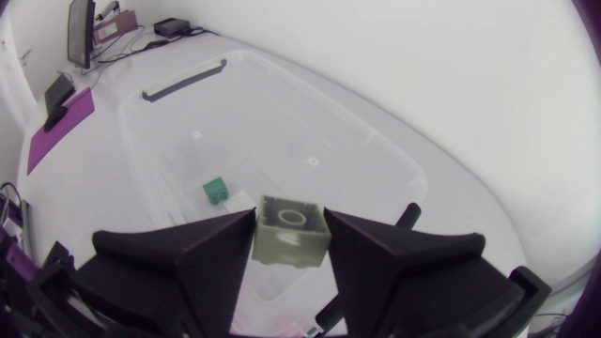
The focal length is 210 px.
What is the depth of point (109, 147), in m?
0.349
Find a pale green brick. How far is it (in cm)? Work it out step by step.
Pixel: (292, 230)
Edges: (256, 228), (330, 238)
Size in pixels = √((330 − 256)² + (238 − 228)²) = 75 px
Real size ≈ 3.6 cm
Distance from the camera = focal length × real size / size in pixels = 210 × 3.6 / 75 = 10.1 cm
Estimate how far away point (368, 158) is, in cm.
19.6
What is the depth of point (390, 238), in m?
0.063
